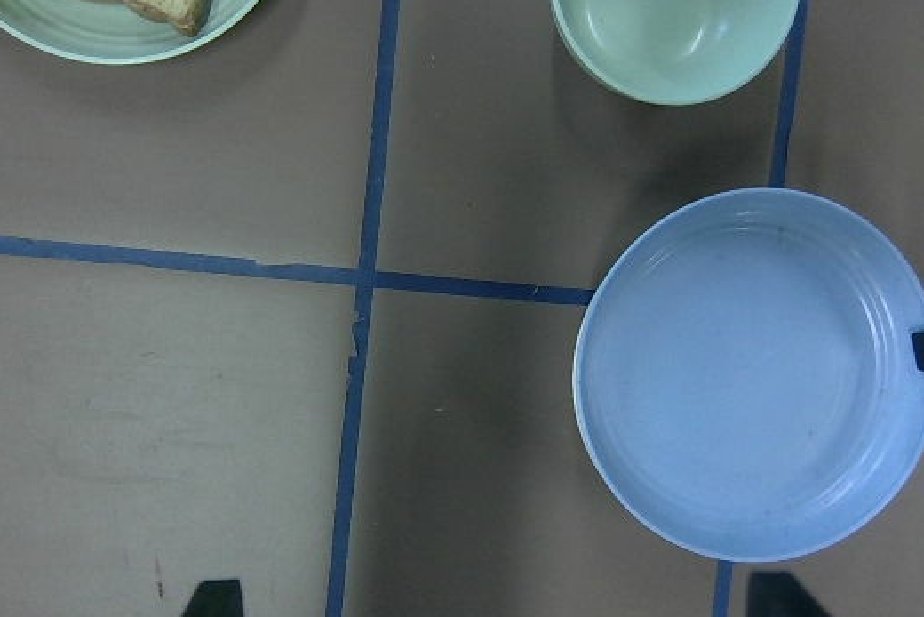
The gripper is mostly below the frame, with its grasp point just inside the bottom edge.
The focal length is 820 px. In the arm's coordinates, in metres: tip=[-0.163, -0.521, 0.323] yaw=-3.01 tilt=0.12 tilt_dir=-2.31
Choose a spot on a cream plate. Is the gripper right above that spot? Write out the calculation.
Cream plate: at (95, 32)
Where the gripper would land: (399, 376)
Gap right in the image ≈ -0.164 m
Gap up in the image ≈ 0.198 m
Image right, in the arm's axes = (cos(yaw), sin(yaw)) = (cos(-3.01), sin(-3.01)) = (-0.991, -0.131)
Image up, in the arm's axes = (-sin(yaw), cos(yaw)) = (0.131, -0.991)
Move = gap right * image right + gap up * image up = -0.164 * (-0.991, -0.131) + 0.198 * (0.131, -0.991) = (0.188, -0.175) m
Target = tip + move = (-0.163, -0.521) + (0.188, -0.175) = (0.025, -0.696) m
Distance to move = sqrt(0.188^2 + (-0.175)^2) = 0.257 m
Lined up (within 0.02 m)? 0.257 >= 0.02, so no
